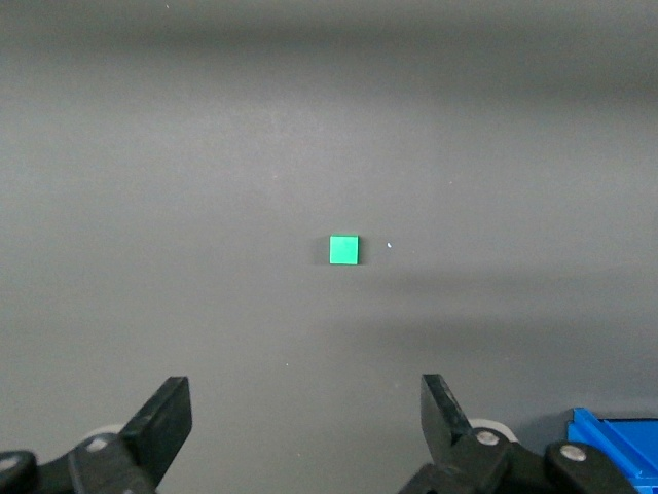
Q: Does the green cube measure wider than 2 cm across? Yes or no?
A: yes
